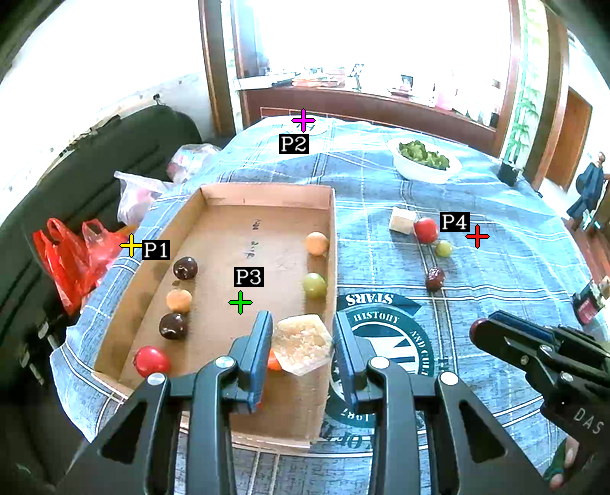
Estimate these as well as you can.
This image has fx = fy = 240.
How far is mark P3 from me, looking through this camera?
Looks like 22.4 centimetres.
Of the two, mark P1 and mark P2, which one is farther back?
Looks like mark P2.
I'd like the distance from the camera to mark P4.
Maybe 28.6 centimetres.
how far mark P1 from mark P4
Close to 50.7 centimetres.
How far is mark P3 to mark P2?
Around 57.1 centimetres.
